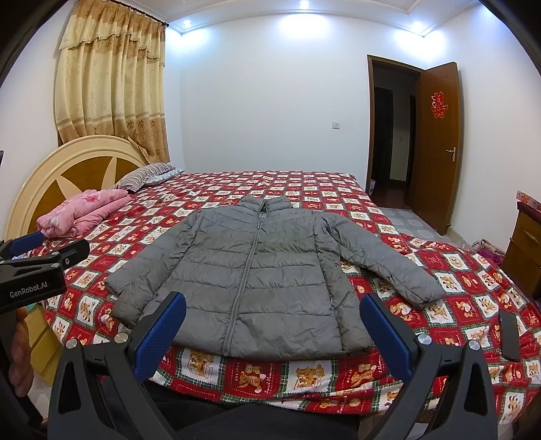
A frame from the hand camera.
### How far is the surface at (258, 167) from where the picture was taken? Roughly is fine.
Looks like 2.5 m.

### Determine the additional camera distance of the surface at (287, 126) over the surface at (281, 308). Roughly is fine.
About 1.9 m.

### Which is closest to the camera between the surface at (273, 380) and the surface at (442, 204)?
the surface at (273, 380)

